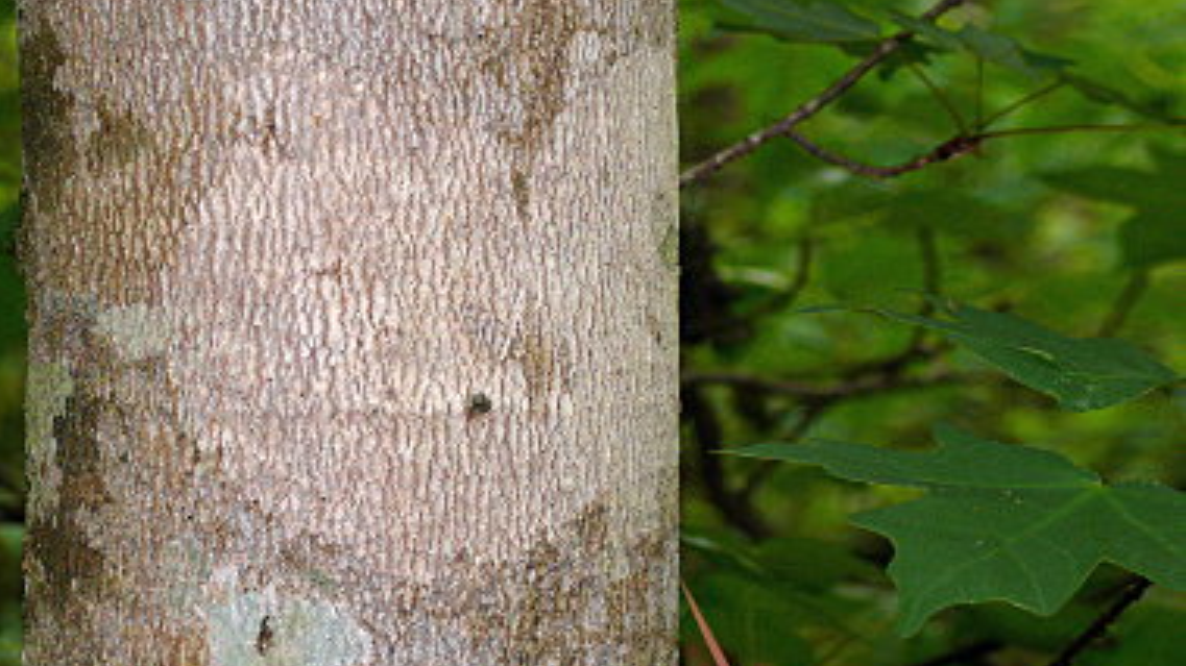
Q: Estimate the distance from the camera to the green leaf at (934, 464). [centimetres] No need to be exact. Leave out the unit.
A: 59
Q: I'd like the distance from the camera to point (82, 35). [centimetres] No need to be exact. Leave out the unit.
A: 54
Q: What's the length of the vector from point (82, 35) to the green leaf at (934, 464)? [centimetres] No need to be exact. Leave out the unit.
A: 26
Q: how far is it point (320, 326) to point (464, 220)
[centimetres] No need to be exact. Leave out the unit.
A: 4
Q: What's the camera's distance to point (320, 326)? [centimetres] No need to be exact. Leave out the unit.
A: 51
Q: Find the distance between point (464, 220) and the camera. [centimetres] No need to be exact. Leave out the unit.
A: 52
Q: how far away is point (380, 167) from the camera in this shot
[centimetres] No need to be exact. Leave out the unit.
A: 51
